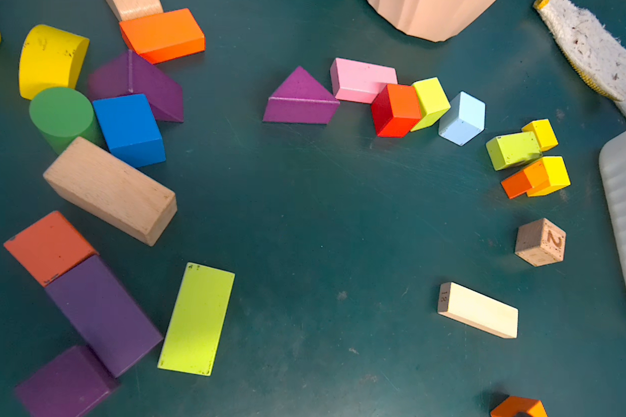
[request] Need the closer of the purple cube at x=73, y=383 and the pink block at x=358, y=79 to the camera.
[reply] The purple cube.
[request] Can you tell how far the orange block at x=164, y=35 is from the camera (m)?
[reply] About 0.24 m.
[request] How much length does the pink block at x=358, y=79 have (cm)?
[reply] About 5 cm.
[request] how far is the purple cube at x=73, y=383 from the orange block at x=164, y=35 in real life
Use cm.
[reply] About 21 cm.
